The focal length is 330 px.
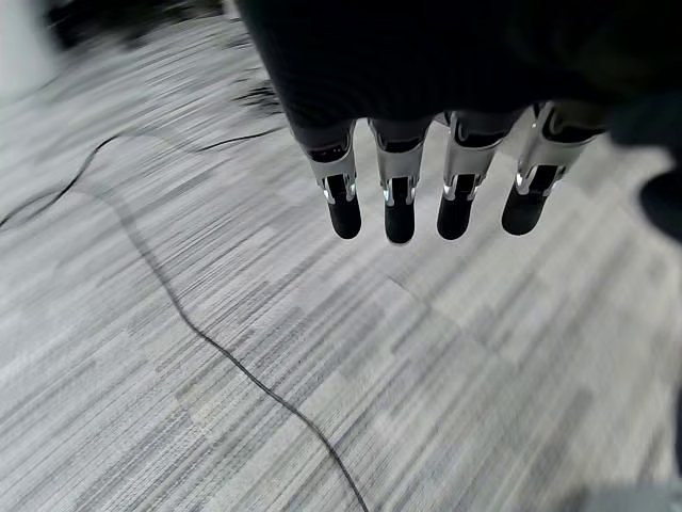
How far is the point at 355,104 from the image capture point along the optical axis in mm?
66

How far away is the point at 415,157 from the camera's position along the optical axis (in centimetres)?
11.7

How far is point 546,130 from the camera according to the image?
8.5cm

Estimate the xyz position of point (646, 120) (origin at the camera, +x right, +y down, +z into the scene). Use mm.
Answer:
(48, -25, 53)

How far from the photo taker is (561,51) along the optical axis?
0.154 feet

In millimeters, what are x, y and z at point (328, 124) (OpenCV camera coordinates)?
(-5, -35, 76)

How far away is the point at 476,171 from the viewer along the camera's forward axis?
129mm

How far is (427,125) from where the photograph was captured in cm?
8.5

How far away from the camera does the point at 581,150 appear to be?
3.50 inches

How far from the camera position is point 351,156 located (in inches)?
4.85

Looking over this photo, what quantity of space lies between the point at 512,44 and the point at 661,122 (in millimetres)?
29

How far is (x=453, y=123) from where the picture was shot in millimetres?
83

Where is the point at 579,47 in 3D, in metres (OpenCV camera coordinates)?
(0.031, -0.031, 0.045)
